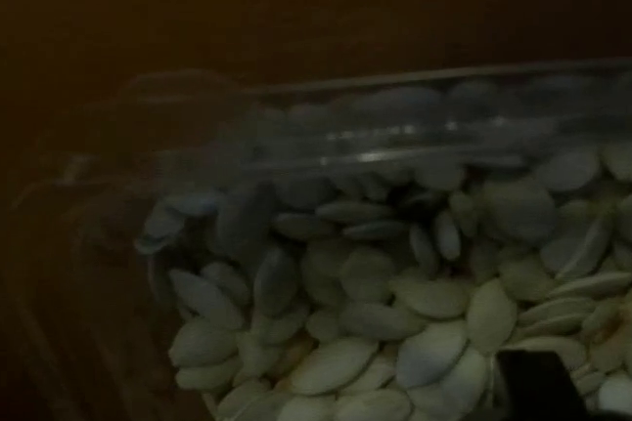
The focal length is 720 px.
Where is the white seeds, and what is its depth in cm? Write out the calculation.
Pixel: (432, 352)
Edge pixels: (396, 375), (466, 334)
Apparent span = √((466 - 396)² + (375 - 334)²) = 81 px
Real span ≈ 2.0 cm
Distance from the camera = focal length × real span / apparent span = 720 × 2.0 / 81 = 17.8 cm
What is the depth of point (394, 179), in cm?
15.5
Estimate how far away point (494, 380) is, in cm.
16.6
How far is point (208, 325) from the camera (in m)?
0.171
